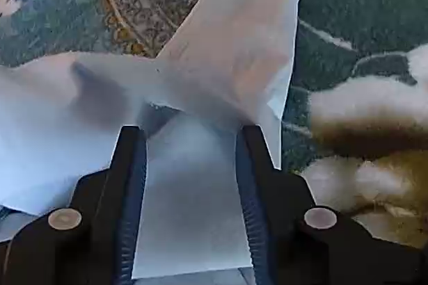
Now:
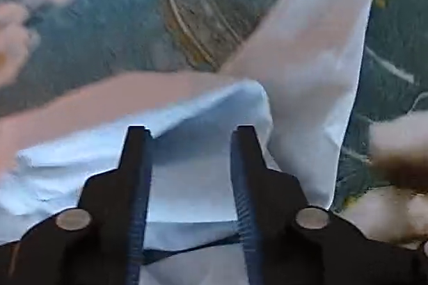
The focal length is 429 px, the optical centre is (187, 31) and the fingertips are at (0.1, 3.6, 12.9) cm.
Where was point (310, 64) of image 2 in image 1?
[243, 43]
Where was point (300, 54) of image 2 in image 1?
[234, 34]
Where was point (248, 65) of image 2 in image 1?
[183, 51]
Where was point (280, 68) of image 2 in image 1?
[214, 50]
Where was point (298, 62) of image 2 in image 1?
[232, 42]
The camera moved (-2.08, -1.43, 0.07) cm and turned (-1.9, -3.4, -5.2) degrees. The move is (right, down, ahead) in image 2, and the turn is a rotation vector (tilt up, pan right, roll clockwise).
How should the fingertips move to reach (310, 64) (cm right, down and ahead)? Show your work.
Match in image 1: (243, 43)
Lens distortion: too large to triangulate
Estimated depth ~ 19.1 cm
Right of the camera = (x - centre x) * depth / focal length = (310 - 187) * 19.1 / 429 = 5.5 cm
Down from the camera = (y - centre y) * depth / focal length = (64 - 31) * 19.1 / 429 = 1.5 cm
From the fingertips = (right, down, depth) - fingertips = (5.5, 1.5, 19.1) - (0.1, 3.6, 12.9) = (5.4, -2.1, 6.2) cm
Between the fingers? no
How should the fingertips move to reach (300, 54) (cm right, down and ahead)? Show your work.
Match in image 1: (234, 34)
Lens distortion: too large to triangulate
Estimated depth ~ 19.7 cm
Right of the camera = (x - centre x) * depth / focal length = (300 - 187) * 19.7 / 429 = 5.2 cm
Down from the camera = (y - centre y) * depth / focal length = (54 - 31) * 19.7 / 429 = 1.1 cm
From the fingertips = (right, down, depth) - fingertips = (5.2, 1.1, 19.7) - (0.1, 3.6, 12.9) = (5.1, -2.5, 6.8) cm
Between the fingers? no
